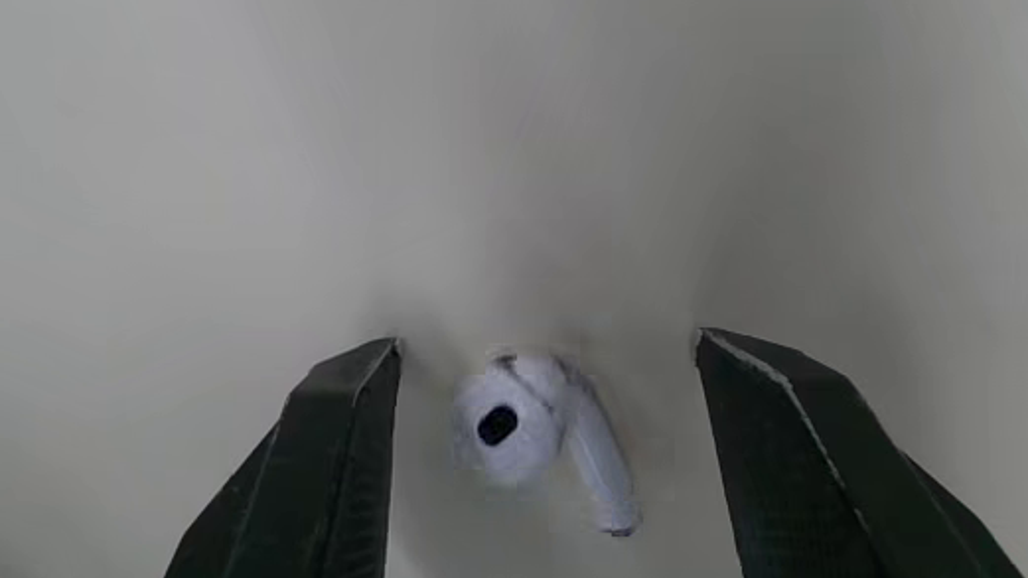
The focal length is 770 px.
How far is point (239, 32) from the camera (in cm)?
9.2
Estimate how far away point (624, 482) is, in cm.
10.4
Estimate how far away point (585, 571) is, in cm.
10.9
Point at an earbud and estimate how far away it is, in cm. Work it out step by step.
Position in the image: (531, 403)
Edges: (458, 391), (626, 464)
Span in pixels = √((626 - 458)² + (464 - 391)²) = 183 px
Physical span ≈ 2.5 cm
Depth = focal length · physical span / span in pixels = 770 · 2.5 / 183 = 10.5 cm
